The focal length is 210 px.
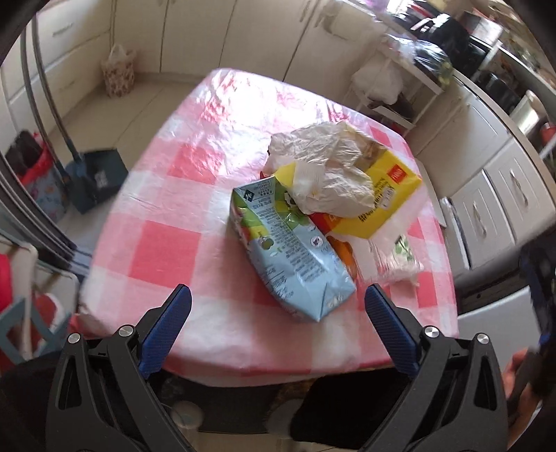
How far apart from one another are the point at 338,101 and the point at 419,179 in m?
1.149

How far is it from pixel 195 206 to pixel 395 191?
19.1 centimetres

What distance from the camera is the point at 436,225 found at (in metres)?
0.335

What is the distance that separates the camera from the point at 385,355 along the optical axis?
7.16 inches

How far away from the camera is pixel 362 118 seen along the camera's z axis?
43.7 cm

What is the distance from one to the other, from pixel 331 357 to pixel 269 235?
0.129 m

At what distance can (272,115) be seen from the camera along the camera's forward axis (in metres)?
0.325

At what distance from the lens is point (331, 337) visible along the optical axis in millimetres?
179

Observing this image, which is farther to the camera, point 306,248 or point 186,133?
point 186,133

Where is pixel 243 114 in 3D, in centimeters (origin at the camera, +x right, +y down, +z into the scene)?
(-5.2, -17.6, 30.3)

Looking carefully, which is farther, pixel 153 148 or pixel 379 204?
pixel 153 148

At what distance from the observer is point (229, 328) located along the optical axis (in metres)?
0.158

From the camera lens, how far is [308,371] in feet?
0.517

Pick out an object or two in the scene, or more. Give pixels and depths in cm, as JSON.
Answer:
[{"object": "crumpled bag", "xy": [327, 167], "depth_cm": 18.6}, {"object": "yellow box", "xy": [386, 195], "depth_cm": 17.2}, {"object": "blue carton", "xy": [285, 250], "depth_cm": 17.1}, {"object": "table", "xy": [174, 216], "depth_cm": 19.0}]

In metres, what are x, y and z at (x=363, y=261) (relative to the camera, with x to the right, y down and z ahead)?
(0.100, 0.041, 0.230)

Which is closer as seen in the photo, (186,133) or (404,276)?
(404,276)

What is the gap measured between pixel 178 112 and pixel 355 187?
0.270m

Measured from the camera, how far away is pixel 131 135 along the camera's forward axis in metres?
0.732
